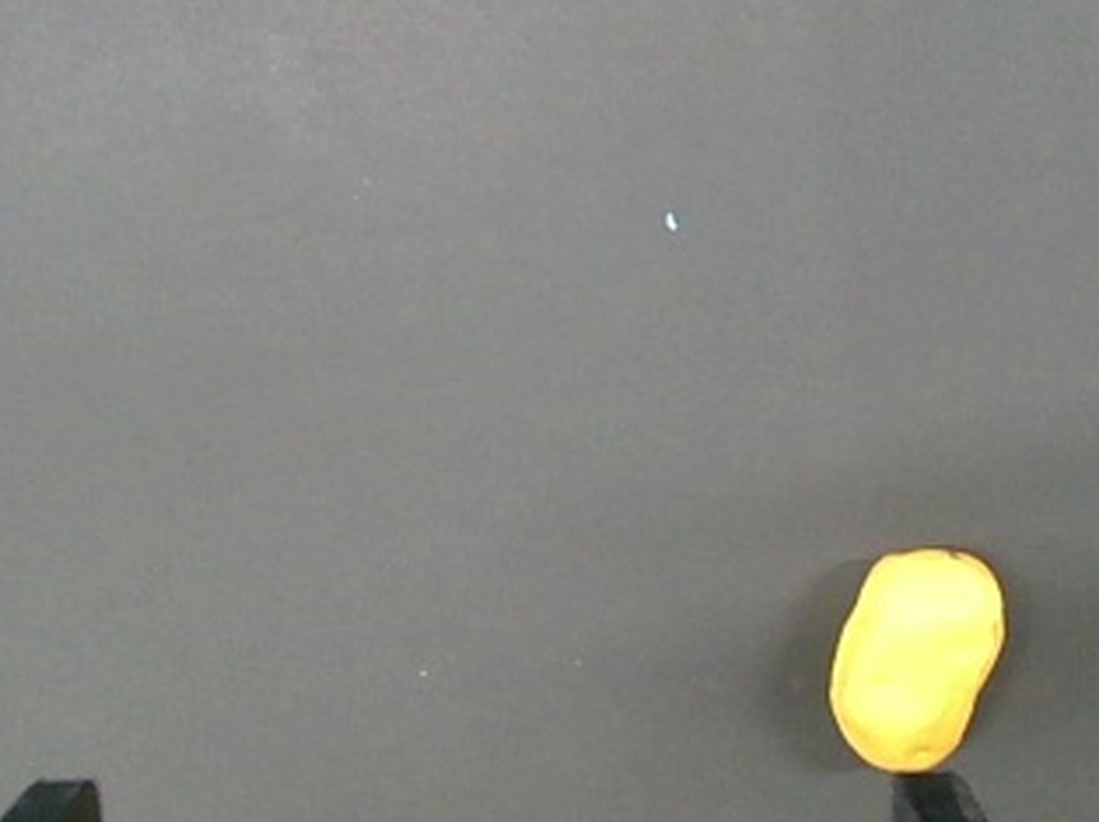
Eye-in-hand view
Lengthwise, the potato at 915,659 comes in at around 0.091 m.
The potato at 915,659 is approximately 0.059 m in width.
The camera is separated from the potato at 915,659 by 0.533 m.
